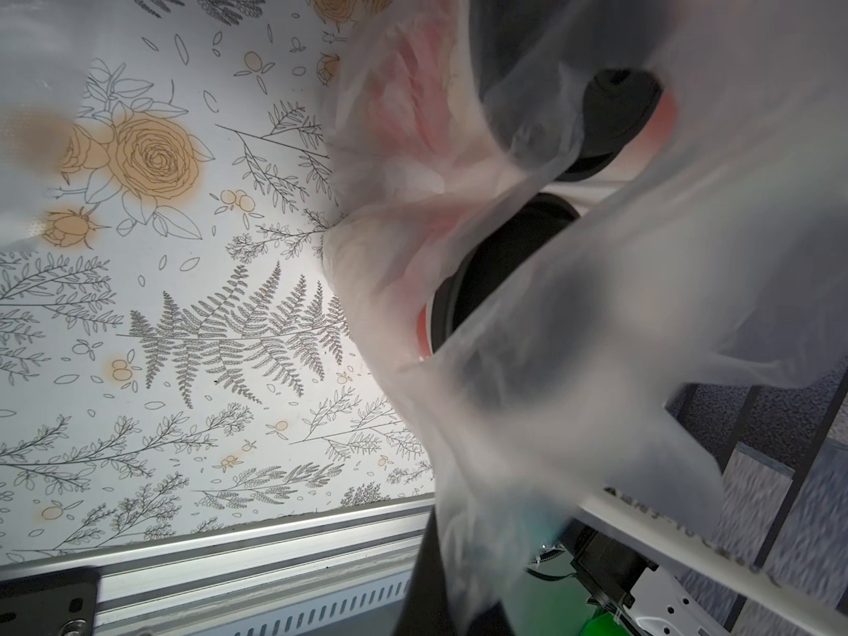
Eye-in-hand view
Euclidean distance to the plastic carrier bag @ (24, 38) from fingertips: 10.7 inches
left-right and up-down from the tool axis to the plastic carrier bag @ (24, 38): left 7.8 inches, up 4.8 inches
